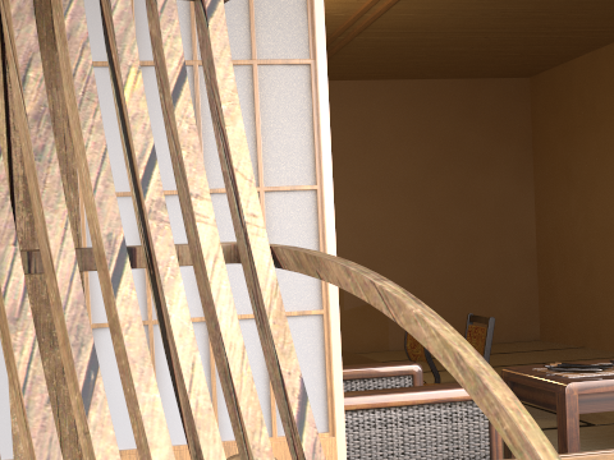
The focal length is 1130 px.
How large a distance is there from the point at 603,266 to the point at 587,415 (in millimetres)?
3696

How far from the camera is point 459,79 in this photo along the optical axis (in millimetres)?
10690

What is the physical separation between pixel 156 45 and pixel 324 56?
52.5 inches

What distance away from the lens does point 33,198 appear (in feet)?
3.85

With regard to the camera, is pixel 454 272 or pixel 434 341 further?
pixel 454 272

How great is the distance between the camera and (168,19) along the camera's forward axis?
131 cm

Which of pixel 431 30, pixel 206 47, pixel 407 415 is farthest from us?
pixel 431 30

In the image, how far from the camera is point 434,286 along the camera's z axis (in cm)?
1058

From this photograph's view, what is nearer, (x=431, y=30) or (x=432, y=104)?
(x=431, y=30)

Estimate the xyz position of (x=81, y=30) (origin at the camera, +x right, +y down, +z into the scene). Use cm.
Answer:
(-24, -21, 124)

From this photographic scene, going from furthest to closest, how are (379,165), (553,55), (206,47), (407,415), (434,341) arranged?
(379,165), (553,55), (407,415), (206,47), (434,341)

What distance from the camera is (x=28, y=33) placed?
3.96ft

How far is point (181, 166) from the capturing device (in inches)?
50.3

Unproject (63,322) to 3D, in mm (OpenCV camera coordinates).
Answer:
(-241, 92, 1129)

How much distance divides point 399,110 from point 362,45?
74.3 inches

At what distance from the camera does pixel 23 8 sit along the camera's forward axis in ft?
3.97

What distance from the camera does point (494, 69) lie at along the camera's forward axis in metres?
10.2

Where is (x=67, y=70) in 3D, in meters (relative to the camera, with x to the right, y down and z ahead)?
(-0.26, -0.17, 1.23)

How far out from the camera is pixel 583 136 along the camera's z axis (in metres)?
9.71

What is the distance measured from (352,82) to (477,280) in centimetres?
218

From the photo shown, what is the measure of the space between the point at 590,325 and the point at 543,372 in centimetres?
623

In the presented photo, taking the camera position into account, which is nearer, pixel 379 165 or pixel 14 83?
pixel 14 83

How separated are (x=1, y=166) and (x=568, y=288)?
9.36 m
